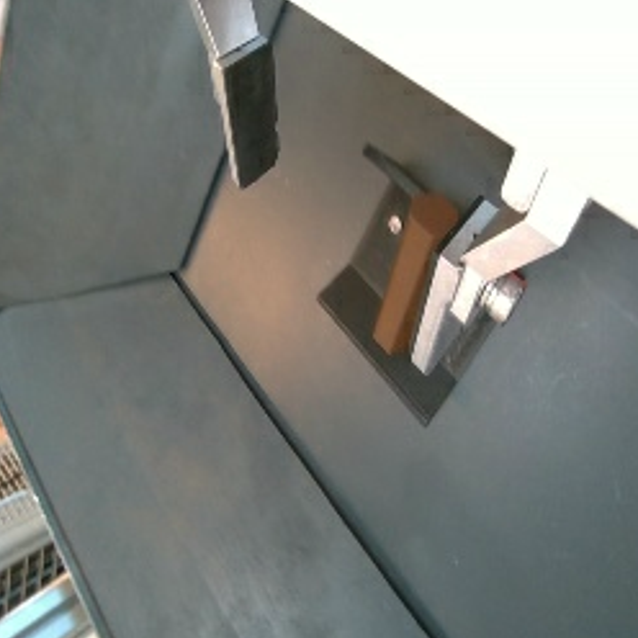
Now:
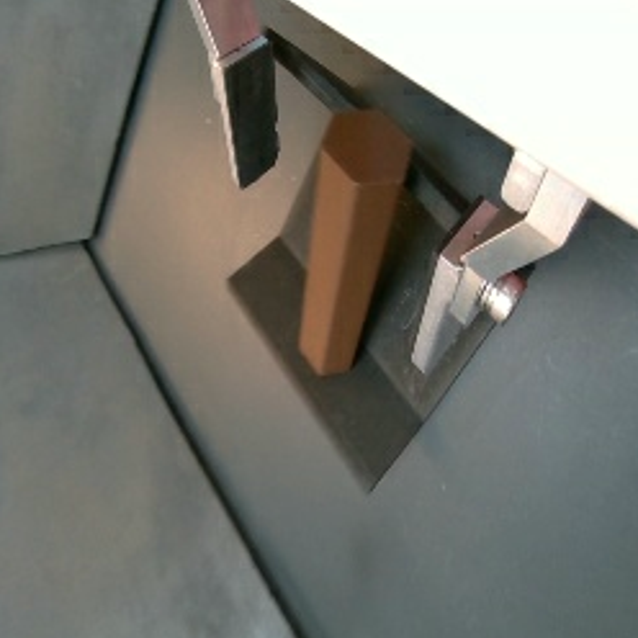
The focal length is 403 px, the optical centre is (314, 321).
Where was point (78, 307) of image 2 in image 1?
[173, 324]
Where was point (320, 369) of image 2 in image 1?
[389, 350]
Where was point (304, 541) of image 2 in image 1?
[369, 481]
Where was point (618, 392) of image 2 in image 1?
[577, 349]
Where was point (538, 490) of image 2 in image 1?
[533, 416]
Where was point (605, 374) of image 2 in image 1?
[569, 339]
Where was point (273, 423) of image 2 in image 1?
[343, 397]
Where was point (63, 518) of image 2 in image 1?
[182, 480]
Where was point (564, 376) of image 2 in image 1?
[545, 343]
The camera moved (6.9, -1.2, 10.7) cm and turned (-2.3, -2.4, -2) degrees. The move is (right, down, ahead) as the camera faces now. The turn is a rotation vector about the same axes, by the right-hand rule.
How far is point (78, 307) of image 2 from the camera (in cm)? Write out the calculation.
Match in image 1: (173, 324)
Lens distortion: small
Without the rotation = (173, 324) rotated by (2.3, 2.4, 2) degrees = (192, 303)
Shift in x = 192 - 78 = 114 px
Pixels from centre = 192 - 314 = -122 px
Depth = (focal length · move right - pixels from centre · move ahead) / shift = (403 · 6.9 - (-122) · 10.7) / 114 = (2780.7 - (-1305.4)) / 114 = 4086.1 / 114 = 35.8 cm
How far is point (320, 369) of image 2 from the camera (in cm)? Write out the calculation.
Match in image 1: (389, 350)
Lens distortion: small, but non-square pixels can throw off triangulation
Depth ≈ 20.8 cm
